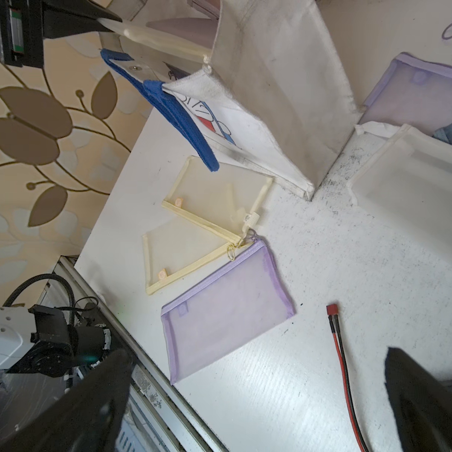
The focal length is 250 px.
Query: How wide does the hand have to open to take the bag at pixel (237,303)?
Result: 115 millimetres
Query: distance camera the bag at pixel (237,303)
Result: 387 millimetres
